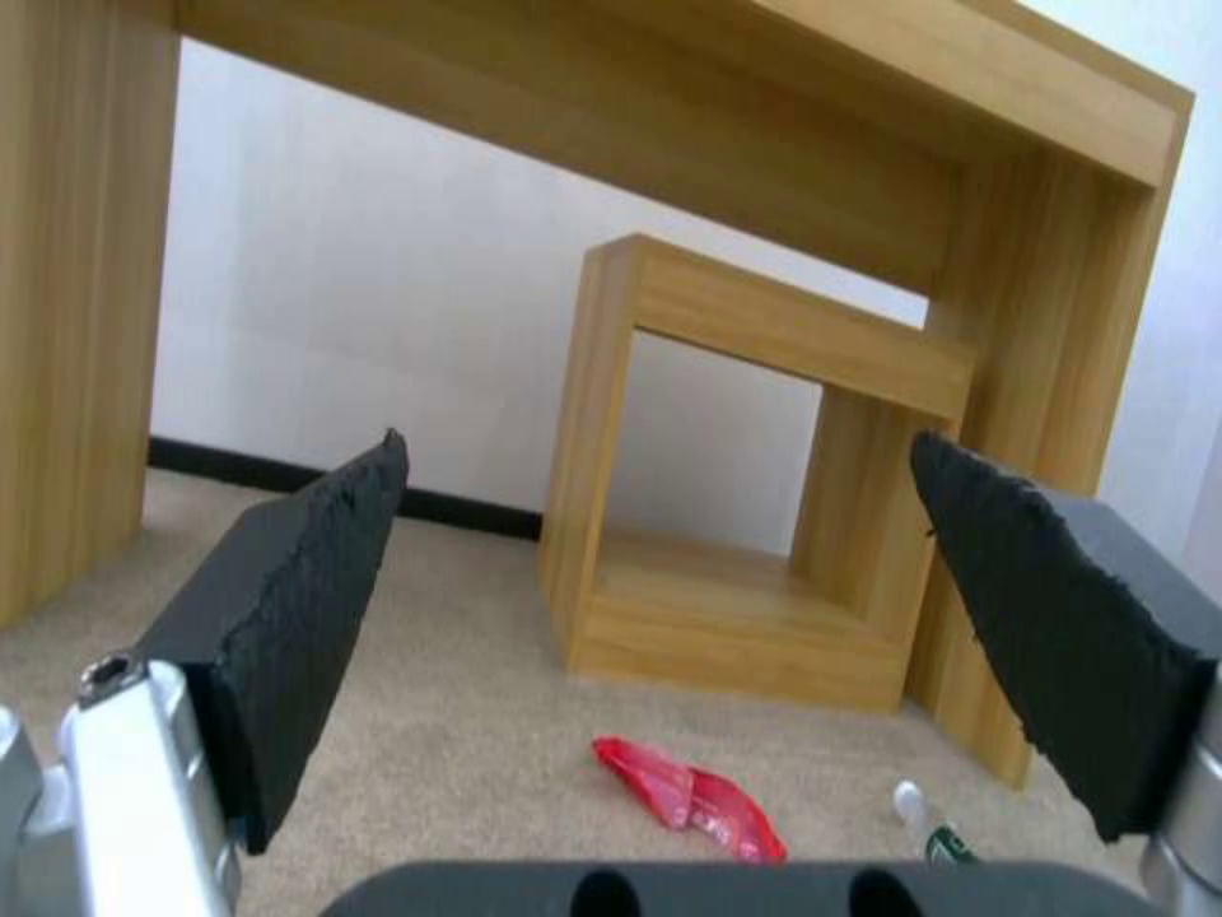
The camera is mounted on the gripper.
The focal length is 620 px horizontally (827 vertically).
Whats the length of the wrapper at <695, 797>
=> approximately 21.5 cm
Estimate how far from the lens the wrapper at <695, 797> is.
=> approximately 67.0 cm
